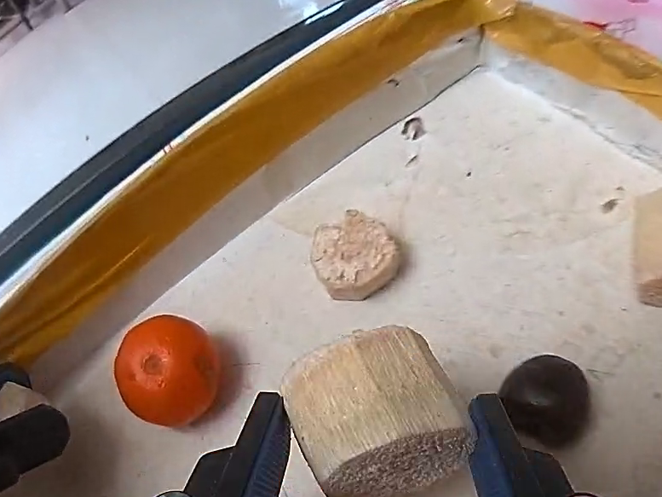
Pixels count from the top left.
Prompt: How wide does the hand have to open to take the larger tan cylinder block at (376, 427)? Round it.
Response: 0.03 m

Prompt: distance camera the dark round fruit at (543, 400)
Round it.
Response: 0.13 m

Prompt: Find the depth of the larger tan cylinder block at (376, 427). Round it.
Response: 0.10 m

